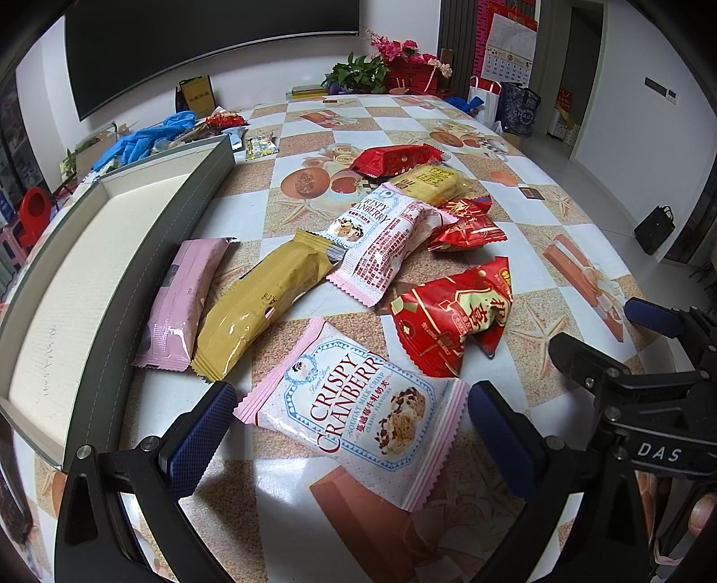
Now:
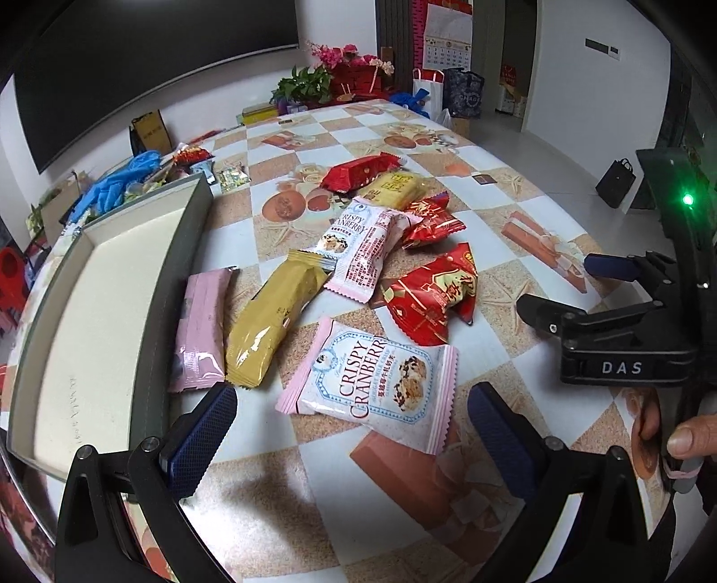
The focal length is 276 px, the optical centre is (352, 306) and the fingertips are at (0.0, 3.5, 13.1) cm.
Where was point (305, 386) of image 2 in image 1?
[271, 396]
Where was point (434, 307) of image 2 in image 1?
[451, 333]
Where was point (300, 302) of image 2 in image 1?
[294, 291]
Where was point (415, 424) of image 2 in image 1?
[395, 472]
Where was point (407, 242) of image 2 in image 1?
[435, 244]
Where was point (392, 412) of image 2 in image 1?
[369, 453]
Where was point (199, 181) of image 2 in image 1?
[219, 144]
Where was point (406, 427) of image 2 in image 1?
[382, 474]
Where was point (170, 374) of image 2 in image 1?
[137, 346]
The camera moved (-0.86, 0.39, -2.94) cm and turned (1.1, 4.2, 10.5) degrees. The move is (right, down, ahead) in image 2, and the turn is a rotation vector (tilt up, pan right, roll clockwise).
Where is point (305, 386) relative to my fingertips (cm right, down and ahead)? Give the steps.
Same point in image 1: (271, 396)
Lens distortion: small
With the camera's turn undone = (271, 396) rotated by (-1.1, -4.2, -10.5) degrees = (267, 420)
Disparity in x = 267 - 305 = -38 px
Pixels from centre = 267 - 352 = -85 px
Depth = (focal length * move right - pixels from centre * move ahead) / disparity = (276 * (-0.86) - (-85) * (-2.94)) / (-38) = (-237.36 - 249.9) / (-38) = -487.26 / (-38) = 12.8 cm
Right of the camera ~ -2.3 cm
Down from the camera ~ 3.8 cm
Offset = (right, down, depth) - fingertips = (-2.3, 3.8, 12.8) - (0.0, 3.5, 13.1) = (-2.3, 0.3, -0.3) cm
Is that point where the fingertips would close? maybe
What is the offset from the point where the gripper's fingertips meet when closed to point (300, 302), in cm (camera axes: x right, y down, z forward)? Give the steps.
Same point in image 1: (294, 291)
Lens distortion: small
With the camera's turn undone = (294, 291) rotated by (-1.1, -4.2, -10.5) degrees = (271, 309)
Disparity in x = 271 - 300 = -29 px
Pixels from centre = 271 - 352 = -81 px
Depth = (focal length * move right - pixels from centre * move ahead) / disparity = (276 * (-0.86) - (-81) * (-2.94)) / (-29) = (-237.36 - 238.14) / (-29) = -475.5 / (-29) = 16.4 cm
Right of the camera = (x - centre x) * depth / focal length = (300 - 352) * 16.4 / 276 = -3.1 cm
Down from the camera = (y - centre y) * depth / focal length = (302 - 306) * 16.4 / 276 = -0.2 cm
Offset = (right, down, depth) - fingertips = (-3.1, -0.2, 16.4) - (0.0, 3.5, 13.1) = (-3.1, -3.7, 3.3) cm
Is that point where the fingertips would close? no
